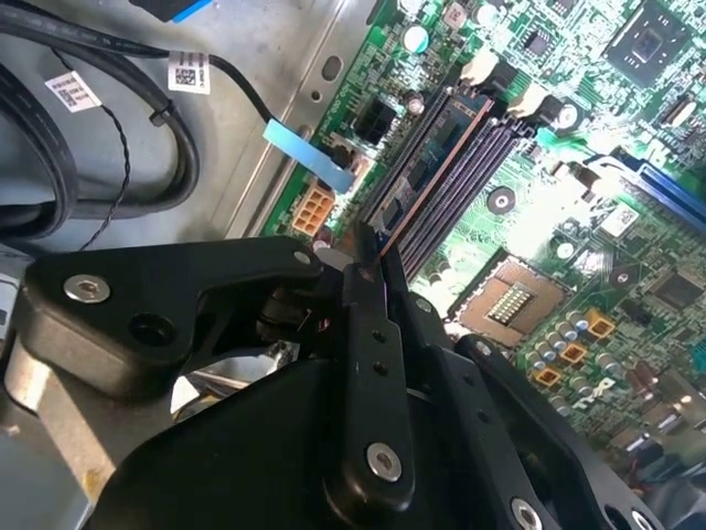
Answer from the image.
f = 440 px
The straight-line distance between the ram at pixel x=436, y=159 and the spot at x=270, y=166 is 0.068 metres.
Seen from the camera, the ram at pixel x=436, y=159 lies at a depth of 0.162 metres.
The picture puts the spot at x=270, y=166 at a depth of 0.181 metres.
The distance between the camera and the spot at x=104, y=122 comes out to 0.173 metres.
The estimated depth of the spot at x=362, y=341 from the camera is 0.088 metres.
Comparing the spot at x=447, y=322 and the spot at x=261, y=244, the more distant object is the spot at x=447, y=322.
The depth of the spot at x=612, y=152 is 0.171 metres.
